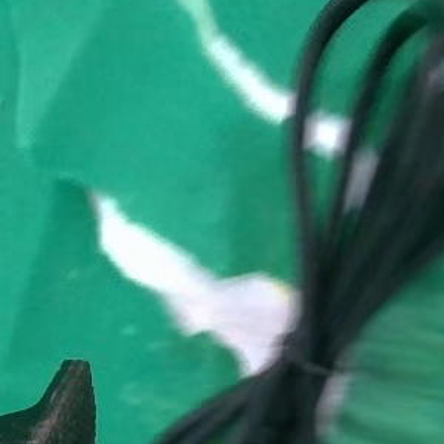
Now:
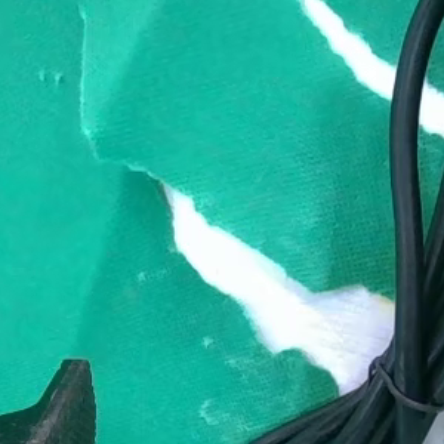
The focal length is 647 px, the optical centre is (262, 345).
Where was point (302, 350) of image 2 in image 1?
[213, 331]
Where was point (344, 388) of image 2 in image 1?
[251, 363]
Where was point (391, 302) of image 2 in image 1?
[289, 285]
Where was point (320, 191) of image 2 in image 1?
[223, 193]
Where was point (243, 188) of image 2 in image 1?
[159, 193]
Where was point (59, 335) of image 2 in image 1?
out of view
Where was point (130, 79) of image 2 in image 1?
[61, 101]
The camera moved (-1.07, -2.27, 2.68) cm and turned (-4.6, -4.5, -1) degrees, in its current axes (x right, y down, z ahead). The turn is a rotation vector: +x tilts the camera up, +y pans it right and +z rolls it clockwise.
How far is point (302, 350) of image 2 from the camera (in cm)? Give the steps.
In image 1: (213, 331)
Lens distortion: small
Without the rotation = (213, 331) rotated by (4.6, 4.5, 1) degrees = (265, 279)
Shift in y = 279 - 350 = -71 px
Pixels from centre = 279 - 345 = -66 px
Depth = (focal length * move down - pixels from centre * move ahead) / shift = (647 * (-2.27) - (-66) * 2.68) / (-71) = (-1468.69 - (-176.88)) / (-71) = -1291.81 / (-71) = 18.2 cm
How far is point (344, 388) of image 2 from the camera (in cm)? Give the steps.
In image 1: (251, 363)
Lens distortion: small
Without the rotation = (251, 363) rotated by (4.6, 4.5, 1) degrees = (302, 311)
Shift in y = 311 - 388 = -77 px
Pixels from centre = 311 - 345 = -34 px
Depth = (focal length * move down - pixels from centre * move ahead) / shift = (647 * (-2.27) - (-34) * 2.68) / (-77) = (-1468.69 - (-91.12)) / (-77) = -1377.57 / (-77) = 17.9 cm
